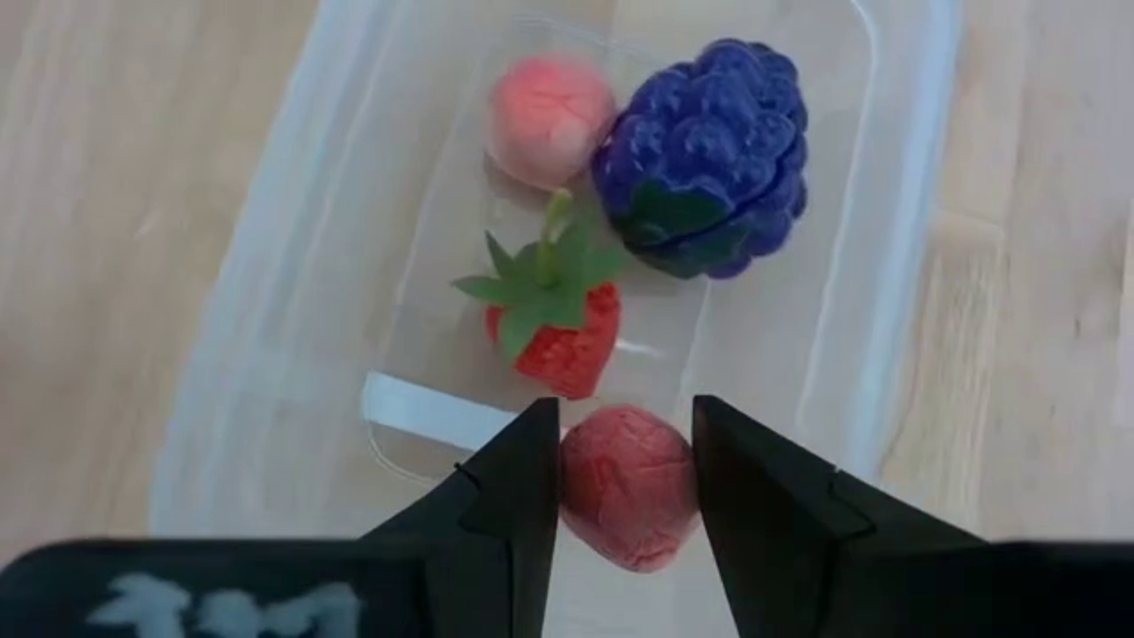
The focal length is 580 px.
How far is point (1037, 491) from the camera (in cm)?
18.1
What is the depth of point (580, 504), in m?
0.095
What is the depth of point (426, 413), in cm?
14.8
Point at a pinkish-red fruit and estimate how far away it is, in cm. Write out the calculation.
Location: (624, 488)
Endpoints: (629, 406), (629, 569)
Apparent size = 569 − 406 = 163 px
Actual size ≈ 2.7 cm
Distance from the camera = focal length × actual size ÷ apparent size = 580 × 2.7 ÷ 163 = 9.6 cm
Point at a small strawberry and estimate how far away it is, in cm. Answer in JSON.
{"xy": [559, 328], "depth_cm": 12.4}
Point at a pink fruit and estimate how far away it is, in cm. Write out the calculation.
Location: (548, 116)
Endpoints: (516, 177), (576, 57)
Apparent size = √((576 − 516)² + (177 − 57)²) = 134 px
Actual size ≈ 3.1 cm
Distance from the camera = focal length × actual size ÷ apparent size = 580 × 3.1 ÷ 134 = 13.4 cm
